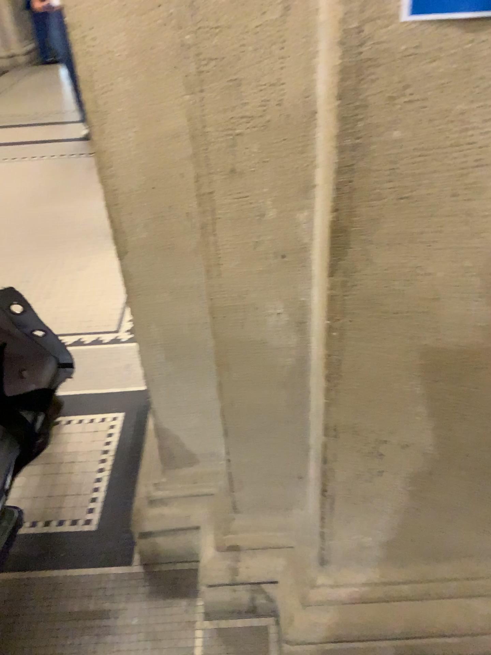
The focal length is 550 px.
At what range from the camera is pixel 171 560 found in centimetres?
148

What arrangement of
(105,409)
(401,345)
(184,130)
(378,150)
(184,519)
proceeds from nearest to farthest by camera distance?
(378,150) → (401,345) → (184,130) → (184,519) → (105,409)

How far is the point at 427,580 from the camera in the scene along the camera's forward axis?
116cm

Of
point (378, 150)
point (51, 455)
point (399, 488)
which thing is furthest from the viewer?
point (51, 455)

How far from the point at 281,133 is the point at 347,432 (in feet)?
1.62

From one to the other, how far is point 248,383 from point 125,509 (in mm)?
832

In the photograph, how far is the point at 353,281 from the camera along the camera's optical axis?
0.75 metres

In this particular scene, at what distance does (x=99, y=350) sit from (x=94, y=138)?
1.49 m

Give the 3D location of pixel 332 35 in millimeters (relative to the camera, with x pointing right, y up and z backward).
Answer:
(95, 320, -603)

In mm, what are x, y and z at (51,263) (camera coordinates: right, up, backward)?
(-1062, 337, -2963)

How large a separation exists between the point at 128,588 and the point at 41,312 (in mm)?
1470

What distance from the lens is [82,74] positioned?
0.86 metres

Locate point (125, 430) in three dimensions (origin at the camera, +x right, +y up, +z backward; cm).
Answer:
(-42, -36, -191)

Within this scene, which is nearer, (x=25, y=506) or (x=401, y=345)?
(x=401, y=345)

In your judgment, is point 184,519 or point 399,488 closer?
point 399,488

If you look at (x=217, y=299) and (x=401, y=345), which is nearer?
(x=401, y=345)

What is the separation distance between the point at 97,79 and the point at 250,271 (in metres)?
0.39

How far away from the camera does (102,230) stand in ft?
10.8

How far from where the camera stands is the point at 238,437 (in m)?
1.12

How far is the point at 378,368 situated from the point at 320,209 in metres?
0.28

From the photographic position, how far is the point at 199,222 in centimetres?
85

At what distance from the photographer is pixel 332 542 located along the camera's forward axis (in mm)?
1111

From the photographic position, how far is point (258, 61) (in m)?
0.72
